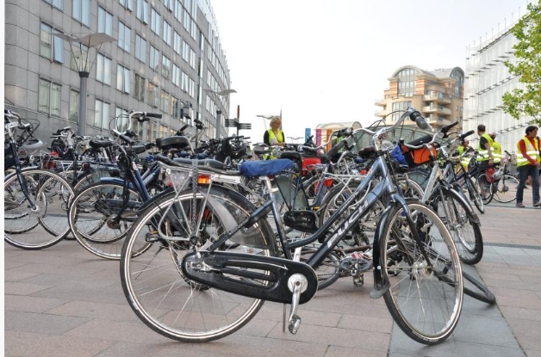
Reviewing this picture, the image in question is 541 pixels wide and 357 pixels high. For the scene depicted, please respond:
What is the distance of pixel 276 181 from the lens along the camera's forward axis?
4633 mm

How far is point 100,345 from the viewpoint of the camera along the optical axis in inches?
117

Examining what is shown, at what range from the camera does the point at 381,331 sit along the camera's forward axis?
3389 mm

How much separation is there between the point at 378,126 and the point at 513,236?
4569 millimetres

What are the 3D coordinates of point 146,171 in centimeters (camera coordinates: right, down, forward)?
(-119, -7, 576)

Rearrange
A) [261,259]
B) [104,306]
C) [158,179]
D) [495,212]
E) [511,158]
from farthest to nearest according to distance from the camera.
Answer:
[511,158] → [495,212] → [158,179] → [104,306] → [261,259]

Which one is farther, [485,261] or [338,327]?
[485,261]

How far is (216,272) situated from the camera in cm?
305

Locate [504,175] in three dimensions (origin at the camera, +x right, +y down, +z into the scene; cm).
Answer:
(595, -9, 1536)

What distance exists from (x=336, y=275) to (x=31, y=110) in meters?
25.1

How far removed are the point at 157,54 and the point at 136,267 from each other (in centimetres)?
4356

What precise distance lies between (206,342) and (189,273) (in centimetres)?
38

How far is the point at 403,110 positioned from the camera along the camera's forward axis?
3746mm

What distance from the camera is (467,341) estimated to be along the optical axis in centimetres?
322

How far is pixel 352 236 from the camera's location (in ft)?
12.5

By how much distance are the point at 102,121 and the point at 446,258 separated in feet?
109

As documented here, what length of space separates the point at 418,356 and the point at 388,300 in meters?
0.30

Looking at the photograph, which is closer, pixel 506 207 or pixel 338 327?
pixel 338 327

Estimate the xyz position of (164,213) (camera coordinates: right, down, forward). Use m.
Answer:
(-0.55, 0.18, 3.16)

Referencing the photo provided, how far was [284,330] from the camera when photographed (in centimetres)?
334

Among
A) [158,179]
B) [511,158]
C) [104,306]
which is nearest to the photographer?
[104,306]

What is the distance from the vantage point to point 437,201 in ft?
17.6
